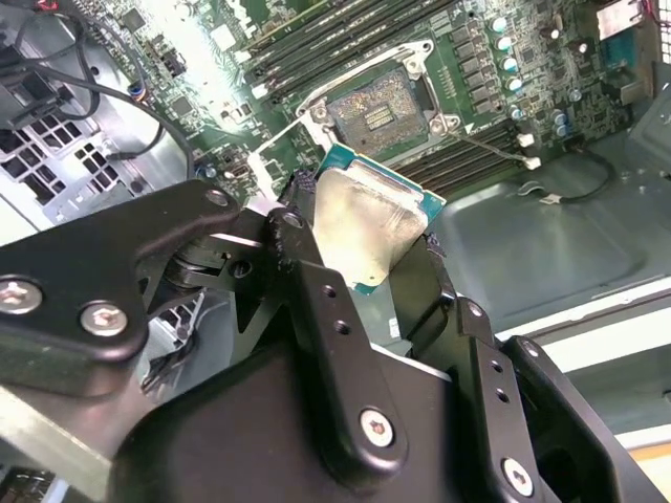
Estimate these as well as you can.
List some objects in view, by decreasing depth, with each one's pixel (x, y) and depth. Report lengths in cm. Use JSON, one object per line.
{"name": "green computer motherboard", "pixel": [450, 96], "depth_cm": 28.9}
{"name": "metal server chassis", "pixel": [307, 411], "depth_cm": 6.7}

